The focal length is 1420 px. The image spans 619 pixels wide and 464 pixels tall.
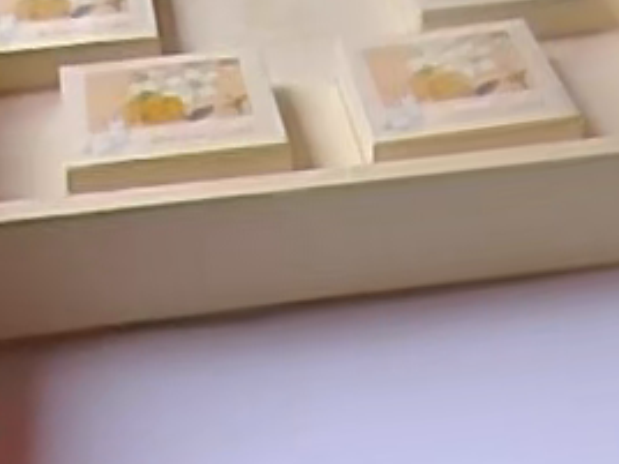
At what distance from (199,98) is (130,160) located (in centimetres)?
4.8

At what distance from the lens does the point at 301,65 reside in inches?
24.83

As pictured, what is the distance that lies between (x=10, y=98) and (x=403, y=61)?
0.174 meters

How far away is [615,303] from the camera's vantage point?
581 mm

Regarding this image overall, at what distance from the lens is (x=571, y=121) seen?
58.0 cm

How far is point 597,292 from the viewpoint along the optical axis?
1.945ft

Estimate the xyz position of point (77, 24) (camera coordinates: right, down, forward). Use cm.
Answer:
(-10.4, -9.3, 64.5)

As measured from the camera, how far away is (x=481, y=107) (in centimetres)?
58.3

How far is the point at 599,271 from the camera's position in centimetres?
60.2

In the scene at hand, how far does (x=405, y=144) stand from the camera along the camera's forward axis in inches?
22.21

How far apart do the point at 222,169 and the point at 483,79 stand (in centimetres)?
12.0

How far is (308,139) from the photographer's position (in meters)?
0.599

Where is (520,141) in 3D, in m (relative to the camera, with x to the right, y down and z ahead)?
(0.086, -0.037, 0.576)

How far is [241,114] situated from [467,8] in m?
0.140

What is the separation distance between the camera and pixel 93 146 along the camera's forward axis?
1.809 ft

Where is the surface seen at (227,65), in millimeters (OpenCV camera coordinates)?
(-35, -71, 611)
